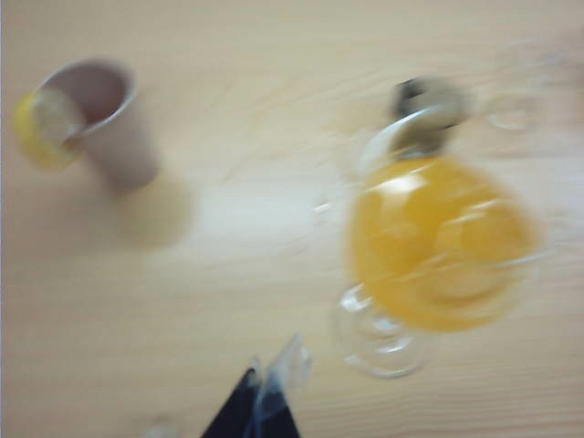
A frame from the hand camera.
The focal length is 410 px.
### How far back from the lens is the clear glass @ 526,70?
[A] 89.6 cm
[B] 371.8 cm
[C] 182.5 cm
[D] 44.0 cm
[D] 44.0 cm

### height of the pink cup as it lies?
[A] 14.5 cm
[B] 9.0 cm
[B] 9.0 cm

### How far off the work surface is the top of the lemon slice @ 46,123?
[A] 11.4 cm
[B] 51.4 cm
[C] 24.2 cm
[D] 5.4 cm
[A] 11.4 cm

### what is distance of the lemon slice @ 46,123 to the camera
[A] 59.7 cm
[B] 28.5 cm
[B] 28.5 cm

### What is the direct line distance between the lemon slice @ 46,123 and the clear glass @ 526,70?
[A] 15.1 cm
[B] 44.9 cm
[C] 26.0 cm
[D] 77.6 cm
[B] 44.9 cm

